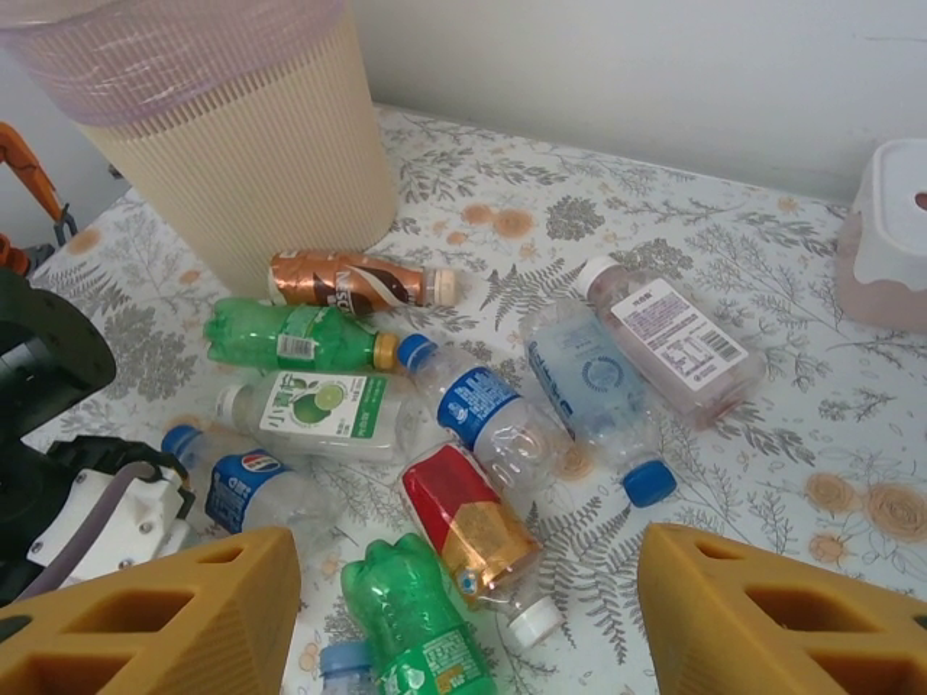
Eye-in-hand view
| farther from camera (the green bottle near 426,652 vs the blue cap near 648,484) | blue cap |
| the blue cap near 648,484 breadth (centimetres) | 3.2 |
| the blue label near 481,391 depth value (centimetres) | 40.3 |
| d(the blue cap near 648,484, the green bottle near 426,652) (centimetres) | 17.0 |
